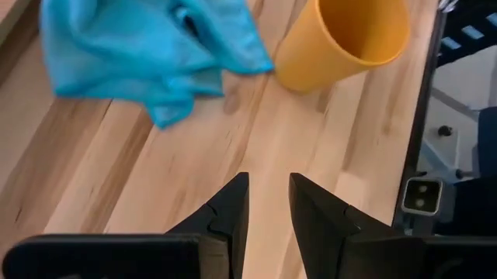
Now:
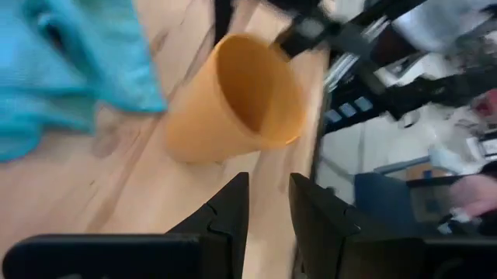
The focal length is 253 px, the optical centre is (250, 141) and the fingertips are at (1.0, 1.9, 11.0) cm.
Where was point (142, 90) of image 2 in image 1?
[252, 54]
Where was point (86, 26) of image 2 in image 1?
[208, 11]
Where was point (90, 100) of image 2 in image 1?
[217, 70]
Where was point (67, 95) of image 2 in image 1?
[203, 69]
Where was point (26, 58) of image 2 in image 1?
[177, 47]
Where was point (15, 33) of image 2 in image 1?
[168, 29]
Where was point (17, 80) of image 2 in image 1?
[174, 65]
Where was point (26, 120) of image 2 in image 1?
[183, 93]
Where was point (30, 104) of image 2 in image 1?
[183, 80]
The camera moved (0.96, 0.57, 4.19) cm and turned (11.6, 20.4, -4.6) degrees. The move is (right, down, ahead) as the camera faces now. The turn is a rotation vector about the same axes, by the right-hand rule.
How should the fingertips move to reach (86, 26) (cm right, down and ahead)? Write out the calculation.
In image 1: (208, 11)
Lens distortion: small
Corrected for the turn = (208, 11) rotated by (-11.6, -20.4, 4.6) degrees = (123, 53)
Disparity in x = 123 - 86 = 37 px
Pixels from centre = 123 - 250 = -127 px
Depth = (focal length * move right - pixels from centre * move ahead) / disparity = (253 * 0.96 - (-127) * 4.19) / 37 = (242.88 - (-532.13)) / 37 = 775.01 / 37 = 20.9 cm
Right of the camera ≈ -13.7 cm
Down from the camera ≈ -9.7 cm
Offset = (right, down, depth) - fingertips = (-13.7, -9.7, 20.9) - (1.0, 1.9, 11.0) = (-14.7, -11.6, 9.9) cm
Would the fingertips close on that exact spot? no
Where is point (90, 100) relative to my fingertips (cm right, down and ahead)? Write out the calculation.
In image 1: (217, 70)
Lens distortion: small, but the parallax is too slight for a reliable depth
Estimated depth ≈ 20.9 cm
Right of the camera ≈ -13.4 cm
Down from the camera ≈ -3.5 cm
Offset = (right, down, depth) - fingertips = (-13.4, -3.5, 20.9) - (1.0, 1.9, 11.0) = (-14.4, -5.4, 9.9) cm
Would the fingertips close on that exact spot? no
